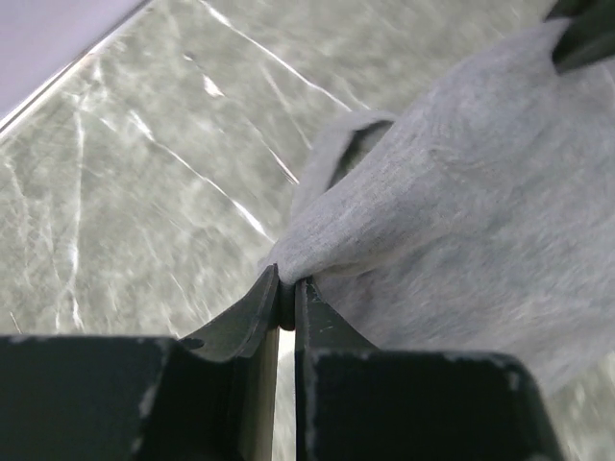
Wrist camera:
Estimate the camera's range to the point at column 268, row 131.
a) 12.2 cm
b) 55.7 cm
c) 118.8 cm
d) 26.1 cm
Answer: d)
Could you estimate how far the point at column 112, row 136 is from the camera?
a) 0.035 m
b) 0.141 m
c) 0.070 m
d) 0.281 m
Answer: d)
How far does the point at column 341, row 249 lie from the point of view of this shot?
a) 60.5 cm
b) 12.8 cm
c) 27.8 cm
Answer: b)
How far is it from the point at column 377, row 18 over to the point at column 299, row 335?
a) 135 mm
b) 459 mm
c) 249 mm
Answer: c)
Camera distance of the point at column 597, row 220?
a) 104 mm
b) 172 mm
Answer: b)
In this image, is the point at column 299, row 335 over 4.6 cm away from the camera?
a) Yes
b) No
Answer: a)
